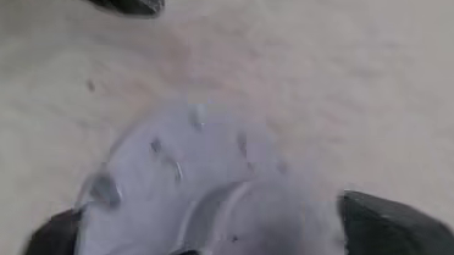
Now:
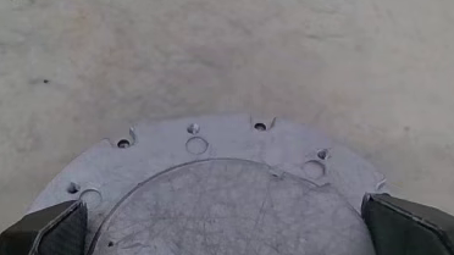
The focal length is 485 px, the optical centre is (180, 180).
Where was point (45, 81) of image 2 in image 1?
hidden
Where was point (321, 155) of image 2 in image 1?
moved
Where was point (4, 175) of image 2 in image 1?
hidden
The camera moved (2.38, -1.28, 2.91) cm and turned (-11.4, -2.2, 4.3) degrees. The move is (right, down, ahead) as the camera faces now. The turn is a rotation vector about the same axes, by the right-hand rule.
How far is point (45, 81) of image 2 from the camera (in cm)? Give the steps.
Match in image 1: hidden, so can't triangulate
Estimated depth: about 15.0 cm
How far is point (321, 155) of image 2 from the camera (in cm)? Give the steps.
Match in image 1: it moved, so can't triangulate
Estimated depth: about 11.3 cm
